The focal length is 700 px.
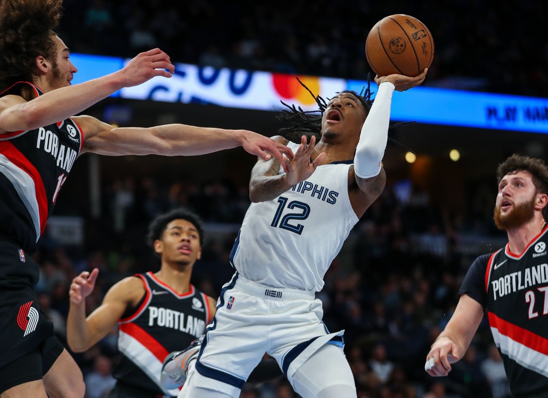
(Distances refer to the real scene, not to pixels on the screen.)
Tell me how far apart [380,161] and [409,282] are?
35.8 feet

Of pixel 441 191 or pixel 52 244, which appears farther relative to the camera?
pixel 441 191

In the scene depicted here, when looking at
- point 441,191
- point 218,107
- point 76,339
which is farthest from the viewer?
point 441,191

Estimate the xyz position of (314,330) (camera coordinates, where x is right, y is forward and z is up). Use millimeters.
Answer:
(242, 4164, -779)

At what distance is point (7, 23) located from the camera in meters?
3.66

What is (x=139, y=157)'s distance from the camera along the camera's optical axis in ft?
68.7

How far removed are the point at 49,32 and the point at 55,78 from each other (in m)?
0.25

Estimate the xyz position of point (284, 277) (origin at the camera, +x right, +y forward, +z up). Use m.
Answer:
(0.06, 4.22, -0.47)

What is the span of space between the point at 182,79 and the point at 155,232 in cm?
806

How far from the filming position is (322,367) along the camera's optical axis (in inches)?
159

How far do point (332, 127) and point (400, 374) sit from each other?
7.29 m

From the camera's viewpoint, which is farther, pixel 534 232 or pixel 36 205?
pixel 534 232

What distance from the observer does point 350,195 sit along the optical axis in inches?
173

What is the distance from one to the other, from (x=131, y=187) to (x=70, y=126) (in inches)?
437

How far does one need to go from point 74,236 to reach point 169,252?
310 inches

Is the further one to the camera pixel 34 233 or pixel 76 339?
pixel 76 339

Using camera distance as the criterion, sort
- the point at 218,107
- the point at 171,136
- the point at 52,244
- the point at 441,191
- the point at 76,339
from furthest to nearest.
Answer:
1. the point at 441,191
2. the point at 218,107
3. the point at 52,244
4. the point at 76,339
5. the point at 171,136

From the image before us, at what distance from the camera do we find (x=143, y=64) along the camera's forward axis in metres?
3.42

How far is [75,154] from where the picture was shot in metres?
3.85

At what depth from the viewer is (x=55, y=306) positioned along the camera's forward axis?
409 inches

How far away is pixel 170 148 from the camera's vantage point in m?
4.11

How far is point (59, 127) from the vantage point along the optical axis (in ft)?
12.2

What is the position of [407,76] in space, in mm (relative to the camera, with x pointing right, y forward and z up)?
(837, 4414, 771)
